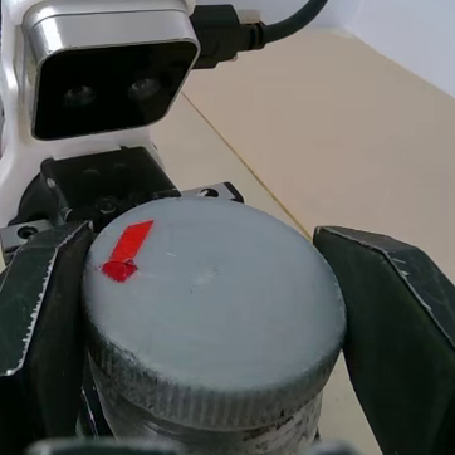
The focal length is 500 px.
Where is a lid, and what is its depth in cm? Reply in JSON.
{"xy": [211, 308], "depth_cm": 8.2}
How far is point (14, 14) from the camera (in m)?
0.112
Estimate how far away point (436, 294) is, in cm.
6.8
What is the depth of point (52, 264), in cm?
7.7
